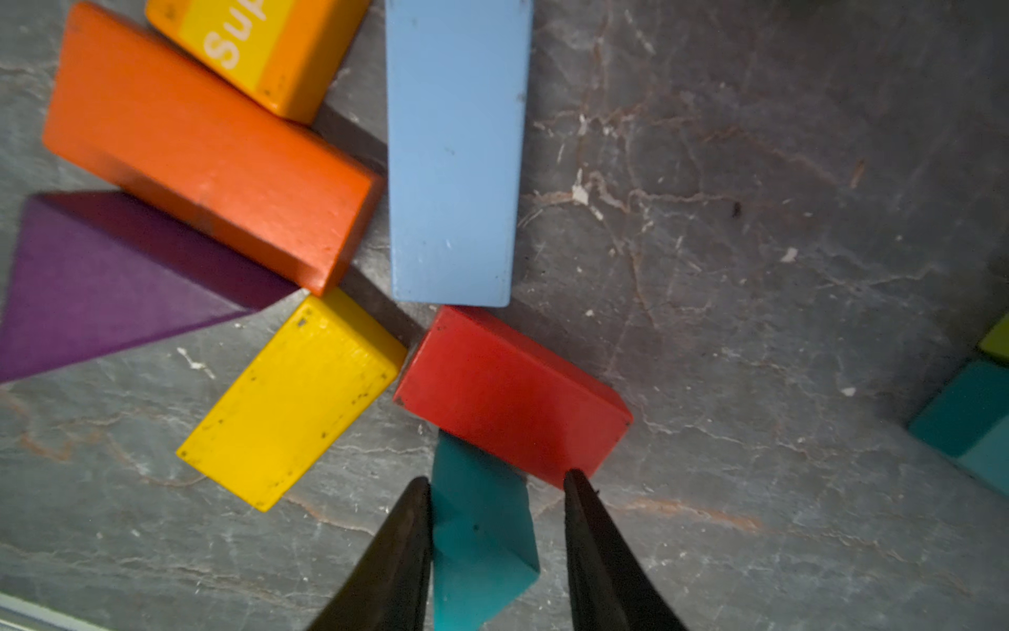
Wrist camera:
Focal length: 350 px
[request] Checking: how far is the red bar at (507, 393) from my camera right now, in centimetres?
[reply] 9
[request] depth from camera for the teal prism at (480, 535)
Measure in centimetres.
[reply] 8
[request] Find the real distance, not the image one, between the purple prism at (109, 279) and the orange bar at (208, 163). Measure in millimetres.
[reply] 27
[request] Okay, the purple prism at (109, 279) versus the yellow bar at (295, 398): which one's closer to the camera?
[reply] purple prism
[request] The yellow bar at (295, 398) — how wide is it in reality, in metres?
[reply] 0.03
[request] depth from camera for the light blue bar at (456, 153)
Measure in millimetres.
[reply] 76
